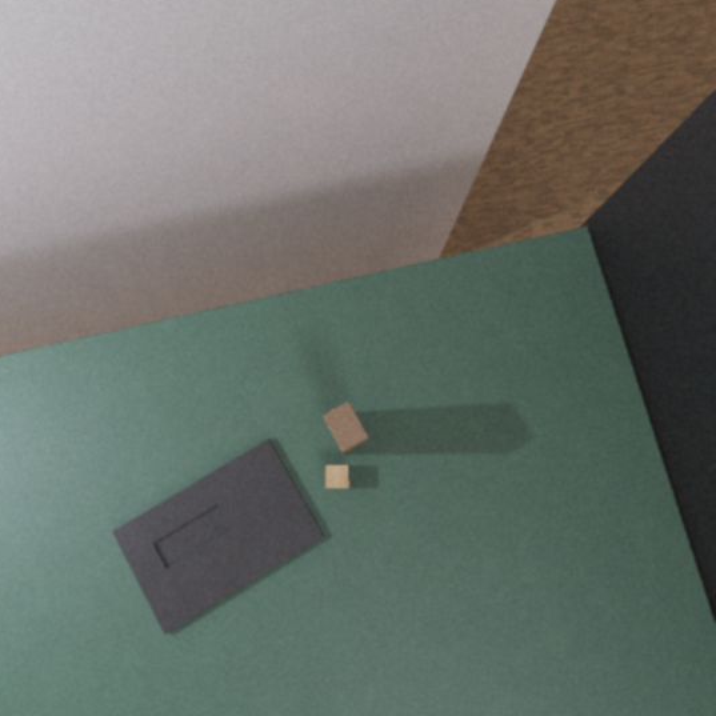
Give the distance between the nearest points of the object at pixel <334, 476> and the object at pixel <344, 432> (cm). 1.2
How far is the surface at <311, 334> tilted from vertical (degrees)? 90
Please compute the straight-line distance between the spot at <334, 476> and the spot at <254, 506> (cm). 9.5
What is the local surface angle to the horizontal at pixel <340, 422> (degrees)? 0
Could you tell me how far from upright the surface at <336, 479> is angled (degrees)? 90
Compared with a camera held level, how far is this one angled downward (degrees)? 79
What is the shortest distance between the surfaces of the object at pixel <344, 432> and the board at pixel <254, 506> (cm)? 6.3
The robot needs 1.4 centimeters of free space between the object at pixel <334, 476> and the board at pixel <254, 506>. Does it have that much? yes
